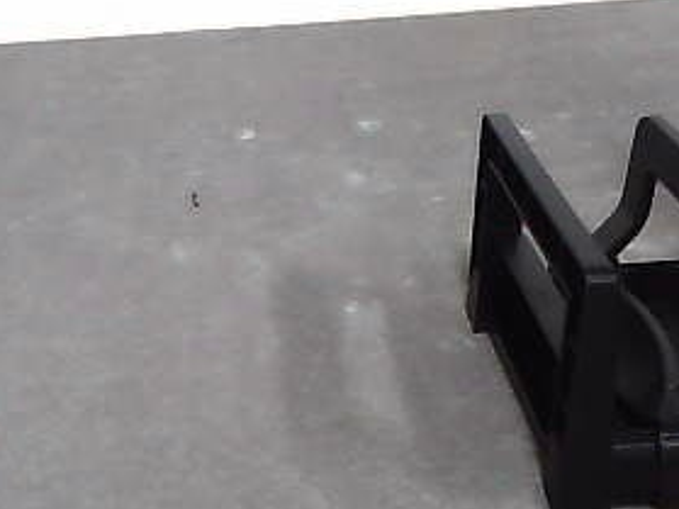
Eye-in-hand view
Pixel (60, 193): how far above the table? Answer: 0.0 in
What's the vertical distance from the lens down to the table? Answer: 8.3 in
